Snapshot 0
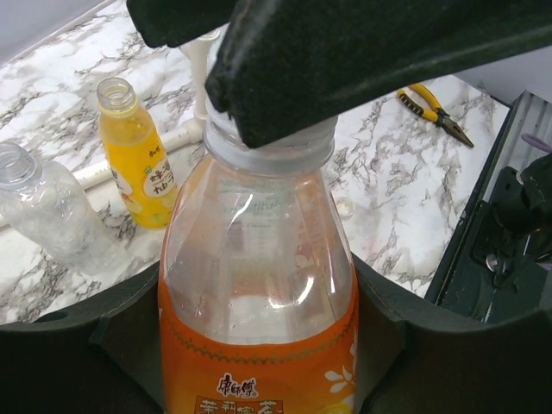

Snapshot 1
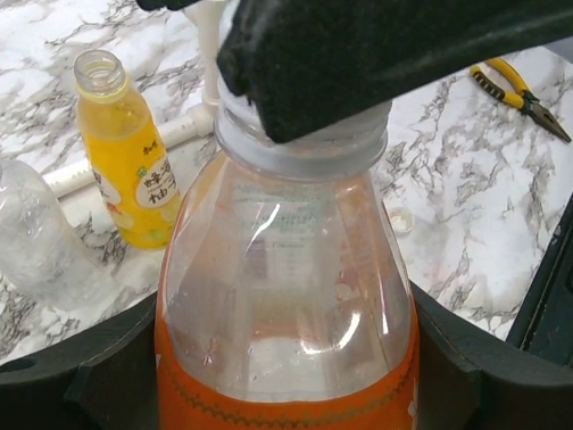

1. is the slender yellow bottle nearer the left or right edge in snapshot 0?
left
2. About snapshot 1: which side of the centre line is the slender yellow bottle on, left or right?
left
